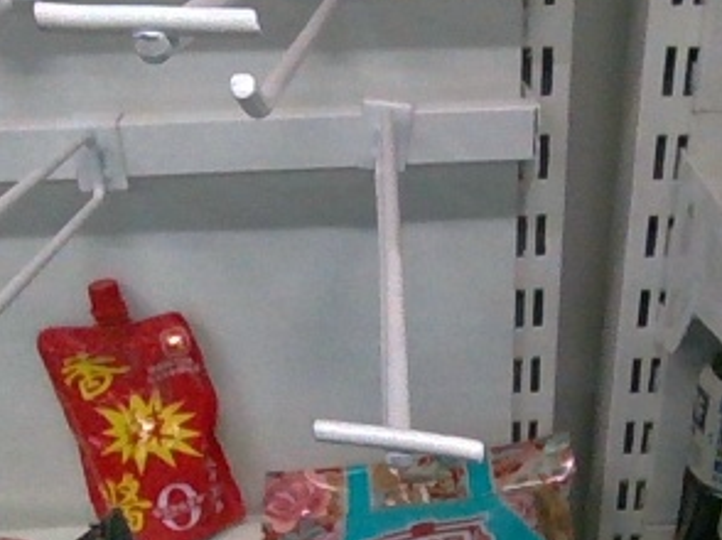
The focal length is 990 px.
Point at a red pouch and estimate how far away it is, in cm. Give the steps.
Pixel: (141, 403)
Endpoints: (77, 436), (211, 389)
Apparent size = √((211 - 77)² + (436 - 389)²) = 142 px
Actual size ≈ 8.6 cm
Depth = focal length · actual size / apparent size = 990 · 8.6 / 142 = 60.0 cm
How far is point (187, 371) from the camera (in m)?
0.588
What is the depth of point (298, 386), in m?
0.613
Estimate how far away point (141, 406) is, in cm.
59.2
